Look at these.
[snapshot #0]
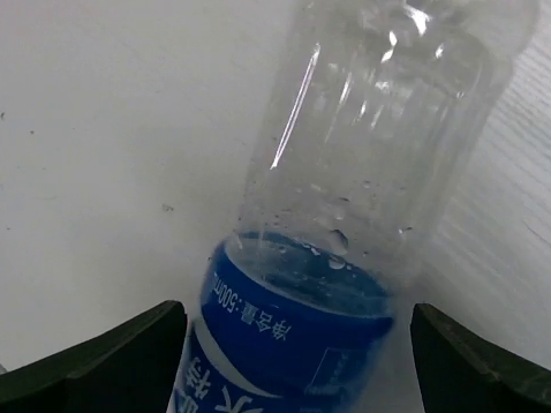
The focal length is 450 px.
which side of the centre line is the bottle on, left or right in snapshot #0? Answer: right
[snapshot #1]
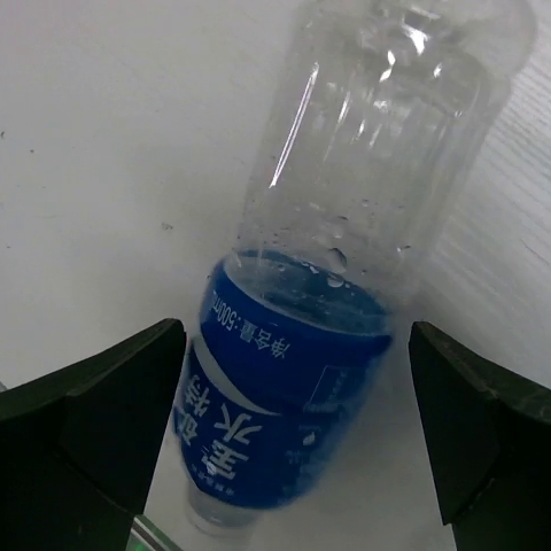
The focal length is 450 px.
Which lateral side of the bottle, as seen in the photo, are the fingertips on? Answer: left
